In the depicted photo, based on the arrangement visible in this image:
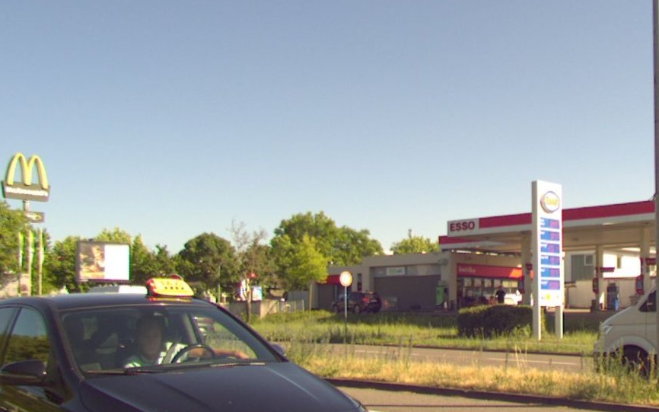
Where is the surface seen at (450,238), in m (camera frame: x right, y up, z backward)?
(7.26, -1.88, -45.29)

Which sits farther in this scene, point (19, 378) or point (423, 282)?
point (423, 282)

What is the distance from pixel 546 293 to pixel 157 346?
1032 inches

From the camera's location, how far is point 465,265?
54909 millimetres

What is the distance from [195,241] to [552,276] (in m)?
50.7

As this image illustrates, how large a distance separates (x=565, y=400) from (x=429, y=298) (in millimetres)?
46626

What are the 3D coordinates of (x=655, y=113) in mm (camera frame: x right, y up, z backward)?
(4177, 1189, -9373)

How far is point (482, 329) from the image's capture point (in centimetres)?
3171

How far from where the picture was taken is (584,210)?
3809cm

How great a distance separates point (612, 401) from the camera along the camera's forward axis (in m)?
9.03

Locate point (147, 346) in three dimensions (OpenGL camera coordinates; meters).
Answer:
(-1.40, -1.07, -6.17)

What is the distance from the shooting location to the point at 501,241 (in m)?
46.2

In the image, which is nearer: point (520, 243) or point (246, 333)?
point (246, 333)

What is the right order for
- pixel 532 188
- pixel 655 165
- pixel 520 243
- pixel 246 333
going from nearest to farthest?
pixel 246 333, pixel 655 165, pixel 532 188, pixel 520 243

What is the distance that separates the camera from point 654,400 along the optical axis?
867 centimetres

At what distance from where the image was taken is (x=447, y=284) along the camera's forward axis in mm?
53653

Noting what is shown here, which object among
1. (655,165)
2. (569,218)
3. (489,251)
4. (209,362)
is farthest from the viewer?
(489,251)

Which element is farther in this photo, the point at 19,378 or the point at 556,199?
the point at 556,199

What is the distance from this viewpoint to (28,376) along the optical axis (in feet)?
15.3

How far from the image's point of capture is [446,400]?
34.6ft

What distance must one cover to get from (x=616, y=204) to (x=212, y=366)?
35.0 metres

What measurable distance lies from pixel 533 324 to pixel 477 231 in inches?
560

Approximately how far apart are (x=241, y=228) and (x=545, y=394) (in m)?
39.1
